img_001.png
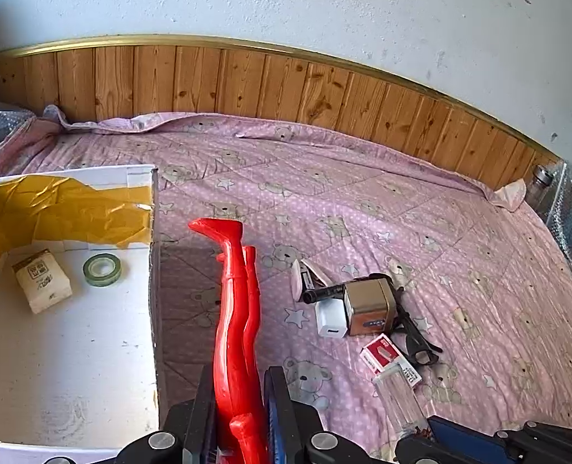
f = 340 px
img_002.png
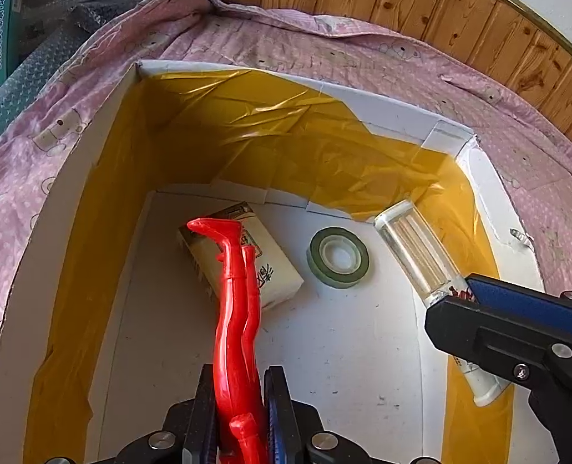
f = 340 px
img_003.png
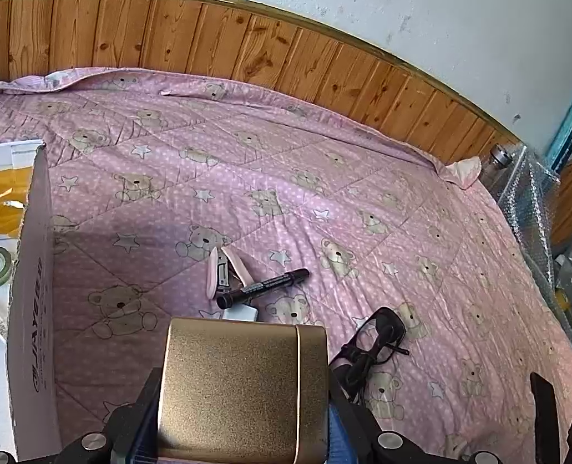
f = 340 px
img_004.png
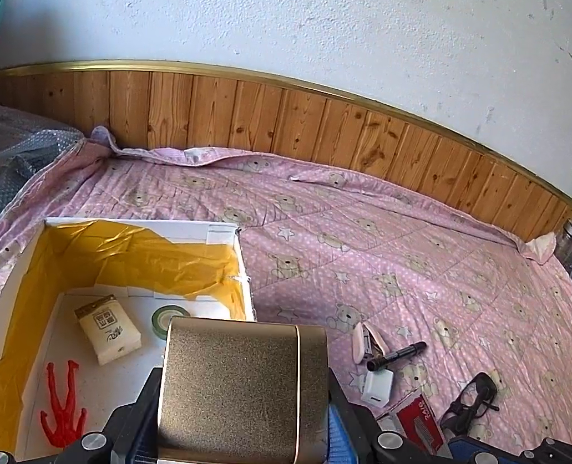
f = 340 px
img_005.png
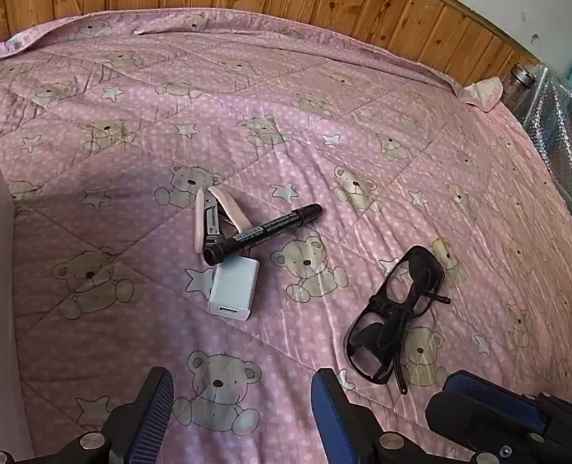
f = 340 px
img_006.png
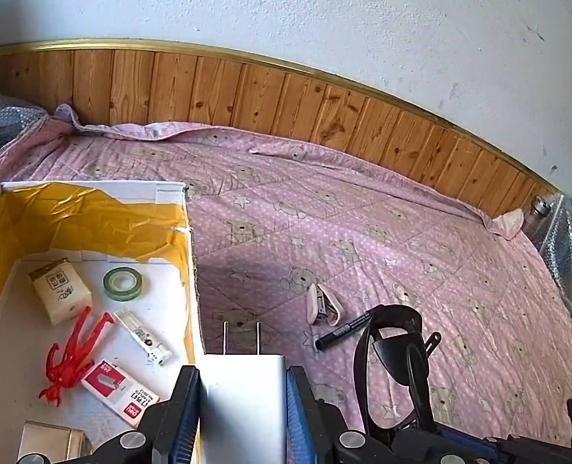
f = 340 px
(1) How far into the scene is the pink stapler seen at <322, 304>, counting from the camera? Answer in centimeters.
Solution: 43.0
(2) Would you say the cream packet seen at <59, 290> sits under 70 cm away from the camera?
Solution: yes
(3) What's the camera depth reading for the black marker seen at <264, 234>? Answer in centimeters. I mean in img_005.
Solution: 26.9
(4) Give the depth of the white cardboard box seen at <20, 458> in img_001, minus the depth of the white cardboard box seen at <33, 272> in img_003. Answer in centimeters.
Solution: -7.4
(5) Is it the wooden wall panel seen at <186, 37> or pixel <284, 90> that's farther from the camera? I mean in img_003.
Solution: pixel <284, 90>
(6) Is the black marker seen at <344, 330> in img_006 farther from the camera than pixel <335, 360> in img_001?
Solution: yes
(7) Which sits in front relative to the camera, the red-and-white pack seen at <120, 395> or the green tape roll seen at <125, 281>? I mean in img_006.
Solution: red-and-white pack
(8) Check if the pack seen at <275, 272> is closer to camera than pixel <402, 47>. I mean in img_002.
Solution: yes
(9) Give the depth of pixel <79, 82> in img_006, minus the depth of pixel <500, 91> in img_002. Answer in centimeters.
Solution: 10.3
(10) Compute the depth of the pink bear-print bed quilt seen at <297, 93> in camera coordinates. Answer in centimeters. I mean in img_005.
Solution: 47.8
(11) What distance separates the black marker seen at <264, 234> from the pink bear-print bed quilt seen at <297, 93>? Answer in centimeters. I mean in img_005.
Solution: 29.7
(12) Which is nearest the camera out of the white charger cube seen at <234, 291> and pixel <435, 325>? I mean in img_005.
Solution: white charger cube seen at <234, 291>
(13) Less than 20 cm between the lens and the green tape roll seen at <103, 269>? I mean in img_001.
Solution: no
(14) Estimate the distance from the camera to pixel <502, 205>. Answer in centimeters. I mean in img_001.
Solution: 87.9
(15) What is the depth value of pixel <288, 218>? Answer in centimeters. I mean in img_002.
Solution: 26.7
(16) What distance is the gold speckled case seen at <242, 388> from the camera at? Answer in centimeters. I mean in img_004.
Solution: 9.0
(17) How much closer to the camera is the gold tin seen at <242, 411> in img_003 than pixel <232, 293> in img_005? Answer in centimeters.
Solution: 15.1
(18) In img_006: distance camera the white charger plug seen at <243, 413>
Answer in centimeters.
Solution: 10.2
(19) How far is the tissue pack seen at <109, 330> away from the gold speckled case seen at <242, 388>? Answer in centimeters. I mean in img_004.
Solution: 30.1
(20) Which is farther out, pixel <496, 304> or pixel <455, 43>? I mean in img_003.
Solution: pixel <455, 43>
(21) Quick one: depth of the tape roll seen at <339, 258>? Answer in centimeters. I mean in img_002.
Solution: 25.8
